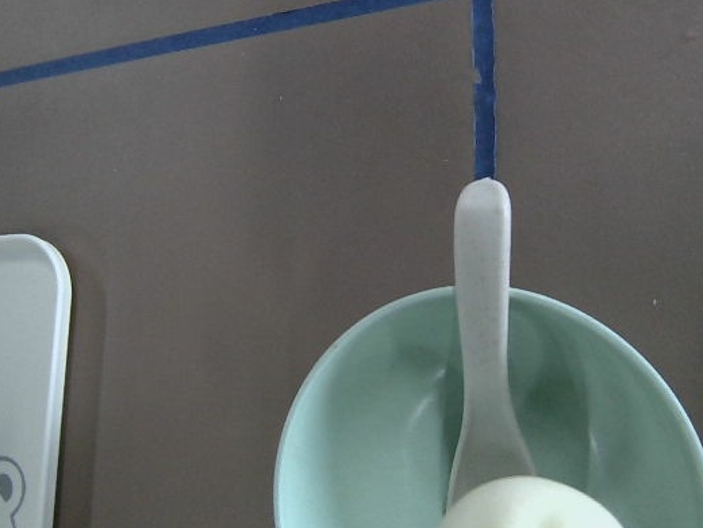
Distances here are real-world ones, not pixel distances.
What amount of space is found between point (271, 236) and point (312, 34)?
9.9 centimetres

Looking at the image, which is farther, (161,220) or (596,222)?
(161,220)

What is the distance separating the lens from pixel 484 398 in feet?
0.763

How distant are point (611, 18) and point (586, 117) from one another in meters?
0.042

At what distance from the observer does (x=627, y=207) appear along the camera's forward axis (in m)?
0.238

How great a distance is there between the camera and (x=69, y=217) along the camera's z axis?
1.126 feet

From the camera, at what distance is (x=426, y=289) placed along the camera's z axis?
10.35 inches

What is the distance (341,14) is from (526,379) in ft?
0.618

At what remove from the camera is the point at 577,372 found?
0.222 metres

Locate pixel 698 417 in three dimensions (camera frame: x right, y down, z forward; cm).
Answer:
(12.5, 5.5, 21.9)

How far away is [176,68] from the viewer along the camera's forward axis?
1.085 ft

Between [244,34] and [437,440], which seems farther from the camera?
[244,34]

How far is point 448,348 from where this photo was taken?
9.16 inches

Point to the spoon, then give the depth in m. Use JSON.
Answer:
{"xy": [480, 344], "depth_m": 0.227}

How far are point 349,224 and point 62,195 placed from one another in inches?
6.72

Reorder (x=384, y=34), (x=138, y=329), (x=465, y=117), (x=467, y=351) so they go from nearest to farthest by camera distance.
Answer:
(x=467, y=351) → (x=465, y=117) → (x=384, y=34) → (x=138, y=329)

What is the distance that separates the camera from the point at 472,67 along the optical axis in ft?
0.886

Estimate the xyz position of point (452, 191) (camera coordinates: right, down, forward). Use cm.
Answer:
(4.3, -3.1, 26.5)
